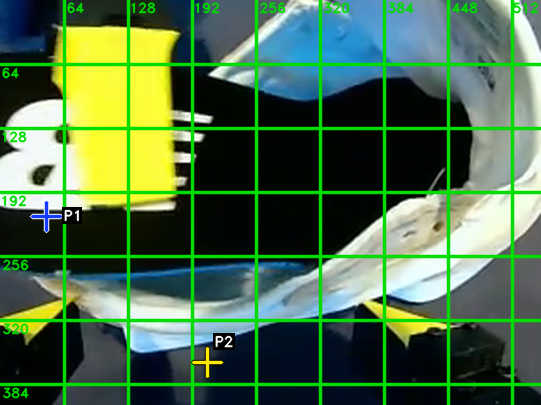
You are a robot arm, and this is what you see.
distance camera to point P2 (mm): 186
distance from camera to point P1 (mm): 70
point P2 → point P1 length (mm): 142
